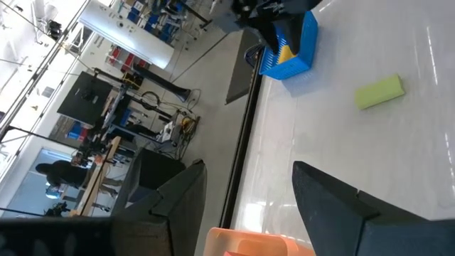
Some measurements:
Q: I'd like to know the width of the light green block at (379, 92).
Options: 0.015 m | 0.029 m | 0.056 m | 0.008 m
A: 0.029 m
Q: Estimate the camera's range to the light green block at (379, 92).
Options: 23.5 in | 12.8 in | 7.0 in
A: 12.8 in
